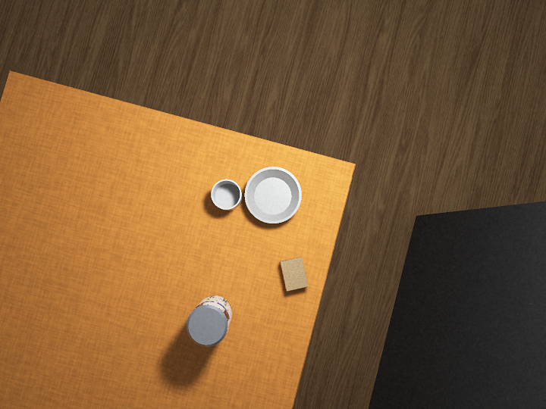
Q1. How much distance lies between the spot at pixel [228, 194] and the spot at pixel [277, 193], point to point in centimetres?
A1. about 9.0 cm

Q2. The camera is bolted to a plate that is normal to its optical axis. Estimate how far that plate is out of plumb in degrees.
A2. about 86°

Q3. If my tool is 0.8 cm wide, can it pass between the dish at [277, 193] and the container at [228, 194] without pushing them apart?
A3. no

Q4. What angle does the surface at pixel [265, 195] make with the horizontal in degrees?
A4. about 0°

